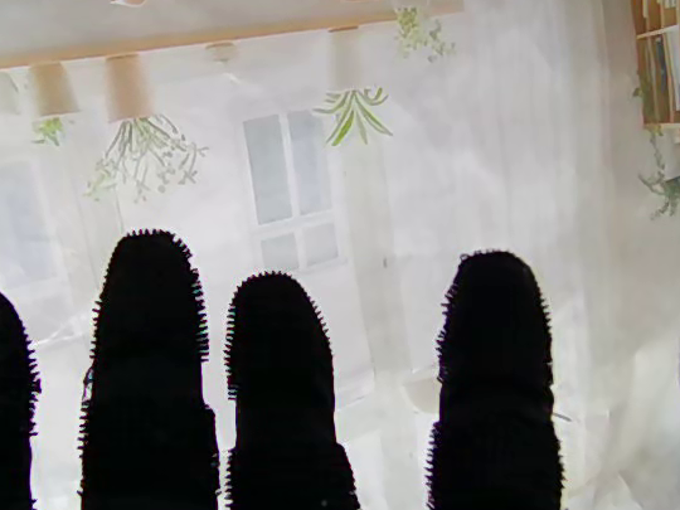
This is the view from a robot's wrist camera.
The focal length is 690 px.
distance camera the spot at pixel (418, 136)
69.9 cm
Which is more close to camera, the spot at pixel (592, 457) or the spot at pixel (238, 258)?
the spot at pixel (238, 258)
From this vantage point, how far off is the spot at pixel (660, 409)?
101.1 cm
